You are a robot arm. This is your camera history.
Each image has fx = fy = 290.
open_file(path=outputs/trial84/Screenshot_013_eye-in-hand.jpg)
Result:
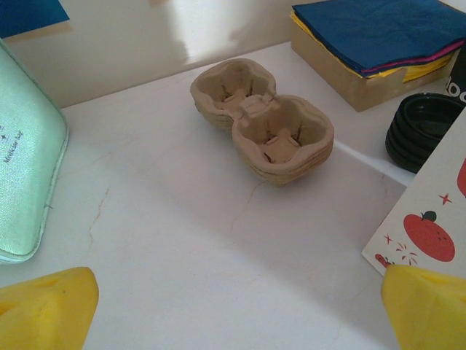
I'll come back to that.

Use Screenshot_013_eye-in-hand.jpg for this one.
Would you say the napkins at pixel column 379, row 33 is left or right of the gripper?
right
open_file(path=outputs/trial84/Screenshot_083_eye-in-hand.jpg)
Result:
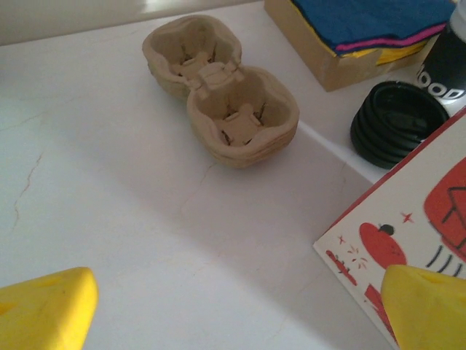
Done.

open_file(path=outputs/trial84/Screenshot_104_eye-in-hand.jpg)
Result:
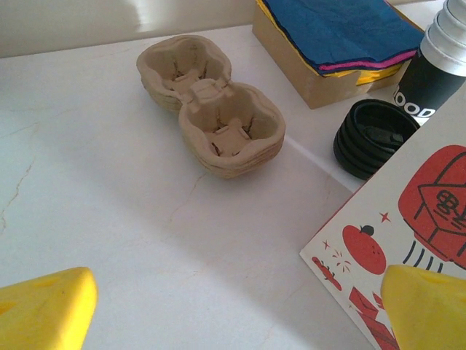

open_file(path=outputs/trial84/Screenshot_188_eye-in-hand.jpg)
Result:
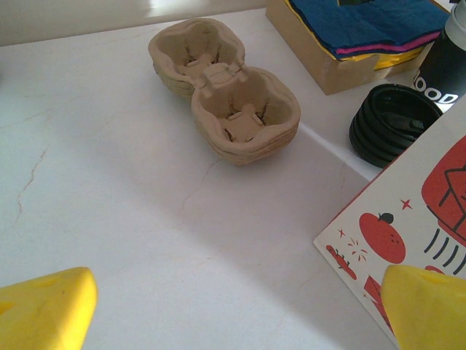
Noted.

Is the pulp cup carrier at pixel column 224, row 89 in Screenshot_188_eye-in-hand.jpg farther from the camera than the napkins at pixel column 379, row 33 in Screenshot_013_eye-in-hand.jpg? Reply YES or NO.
NO.
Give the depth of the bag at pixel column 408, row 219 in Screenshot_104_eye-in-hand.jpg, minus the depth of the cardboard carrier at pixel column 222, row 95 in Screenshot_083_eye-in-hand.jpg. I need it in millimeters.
-165
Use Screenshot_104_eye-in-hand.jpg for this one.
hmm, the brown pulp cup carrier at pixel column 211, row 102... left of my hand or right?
left
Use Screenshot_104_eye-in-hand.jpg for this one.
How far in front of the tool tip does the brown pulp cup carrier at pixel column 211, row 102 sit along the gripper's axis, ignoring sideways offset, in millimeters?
265
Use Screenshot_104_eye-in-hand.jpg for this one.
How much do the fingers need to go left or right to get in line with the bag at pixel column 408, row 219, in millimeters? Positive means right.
+93
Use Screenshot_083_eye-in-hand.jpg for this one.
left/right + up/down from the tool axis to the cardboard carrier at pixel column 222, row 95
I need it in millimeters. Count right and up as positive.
-16, +13
